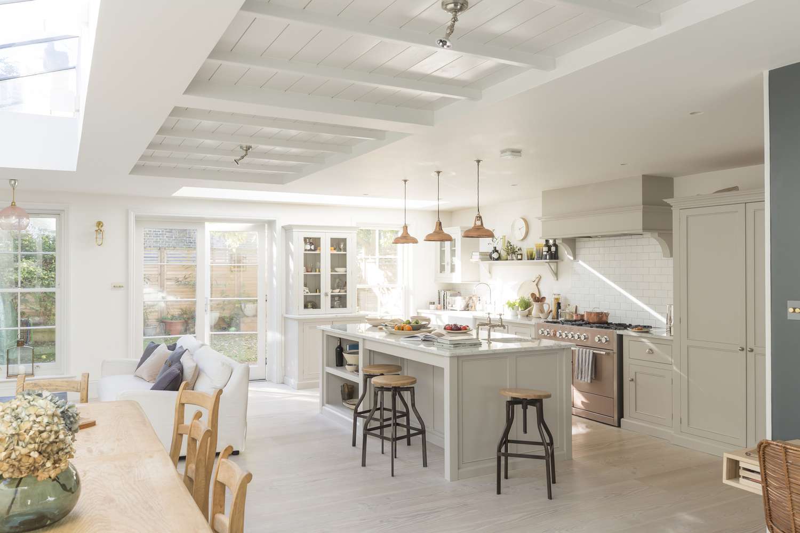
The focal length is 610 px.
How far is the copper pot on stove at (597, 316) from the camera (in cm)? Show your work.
Endpoints: (583, 316), (608, 316)
Real size ≈ 27.6 cm
Size in pixels = 608 - 583 = 25 px
Distance = focal length * real size / size in pixels = 610 * 27.6 / 25 = 673.4 cm
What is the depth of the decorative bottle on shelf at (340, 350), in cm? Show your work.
Endpoints: (338, 338), (340, 367)
Real size ≈ 31.2 cm
Size in pixels = sqrt((340 - 338)^2 + (367 - 338)^2) = 29 px
Distance = focal length * real size / size in pixels = 610 * 31.2 / 29 = 656.3 cm
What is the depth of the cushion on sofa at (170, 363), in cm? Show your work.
Endpoints: (179, 346), (157, 381)
Real size ≈ 36.3 cm
Size in pixels = sqrt((179 - 157)^2 + (381 - 346)^2) = 41 px
Distance = focal length * real size / size in pixels = 610 * 36.3 / 41 = 540.1 cm
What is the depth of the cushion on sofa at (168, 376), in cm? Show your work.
Endpoints: (179, 362), (161, 390)
Real size ≈ 27.0 cm
Size in pixels = sqrt((179 - 161)^2 + (390 - 362)^2) = 33 px
Distance = focal length * real size / size in pixels = 610 * 27.0 / 33 = 499.1 cm
